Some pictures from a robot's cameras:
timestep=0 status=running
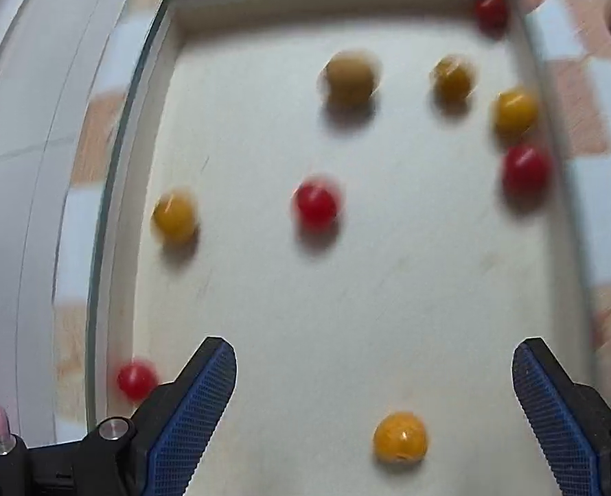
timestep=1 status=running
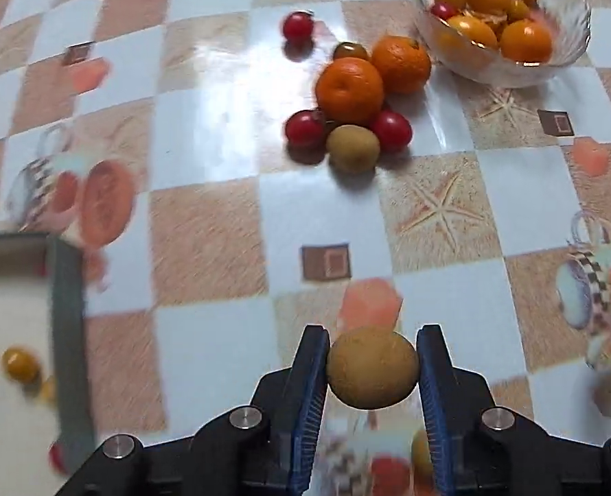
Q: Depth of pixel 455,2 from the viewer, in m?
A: 0.24 metres
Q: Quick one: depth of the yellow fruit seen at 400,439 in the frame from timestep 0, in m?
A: 0.15 metres
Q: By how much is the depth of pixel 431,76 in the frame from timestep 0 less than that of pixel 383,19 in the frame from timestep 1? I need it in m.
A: 0.06 metres
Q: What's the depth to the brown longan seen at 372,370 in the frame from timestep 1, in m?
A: 0.10 metres
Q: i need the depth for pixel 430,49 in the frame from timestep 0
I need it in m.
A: 0.20 metres
